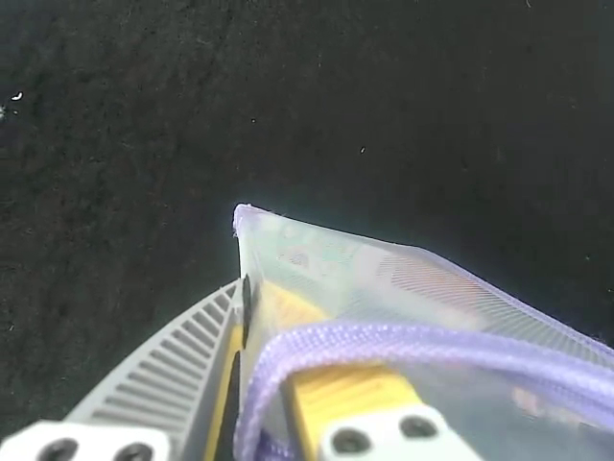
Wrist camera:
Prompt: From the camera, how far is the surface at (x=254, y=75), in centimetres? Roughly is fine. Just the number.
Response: 30

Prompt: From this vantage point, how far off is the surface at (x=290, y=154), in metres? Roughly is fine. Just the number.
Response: 0.29

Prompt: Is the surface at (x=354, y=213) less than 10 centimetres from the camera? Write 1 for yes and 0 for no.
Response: 0

